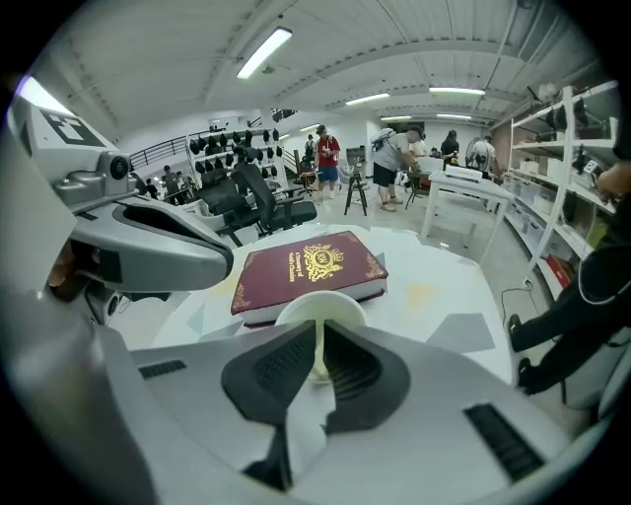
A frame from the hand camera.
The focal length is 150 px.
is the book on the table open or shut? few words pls Shut, lying flat
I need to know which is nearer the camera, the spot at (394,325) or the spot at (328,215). spot at (394,325)
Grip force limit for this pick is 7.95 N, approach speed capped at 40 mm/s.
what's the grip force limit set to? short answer 7.95 N
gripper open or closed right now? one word Closed
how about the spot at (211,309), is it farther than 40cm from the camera No.
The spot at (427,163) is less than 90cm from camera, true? No.
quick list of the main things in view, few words Book, cup, round table, office chairs, shelves, tripod, people
